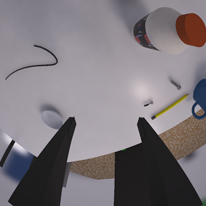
Input: can u tell if the bolt at 149,104 is left or right of gripper
Output: right
Input: Can you tell how far the bowl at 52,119 is from the camera? Answer in mm. Leave out the unit.
Output: 293
Input: At what distance from the camera does the pencil appear? Answer in mm. Leave out the unit.
Output: 232
Input: how far ahead along the gripper direction is the bolt at 149,104
Answer in mm. Leave out the unit.
Output: 106
Input: to reach the pencil do the jaws go right? (yes/no)
Output: yes
Input: Is the bowl further left than the gripper is? (yes/no)
Output: yes
